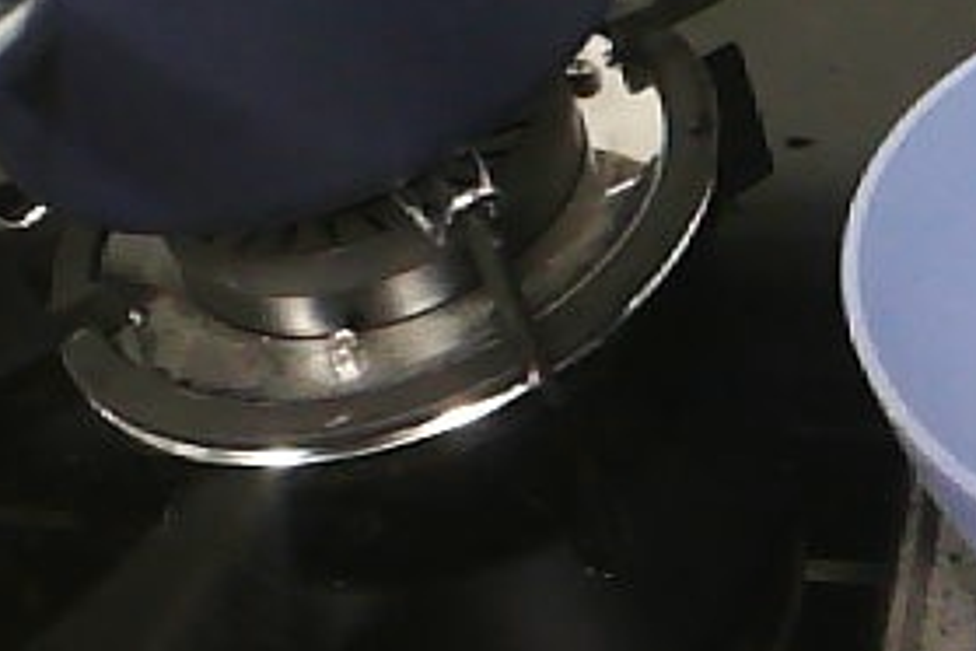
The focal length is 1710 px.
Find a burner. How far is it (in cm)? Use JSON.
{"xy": [365, 330], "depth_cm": 40.2}
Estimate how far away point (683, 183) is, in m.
0.43
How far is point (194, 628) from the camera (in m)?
0.09
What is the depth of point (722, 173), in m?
0.44
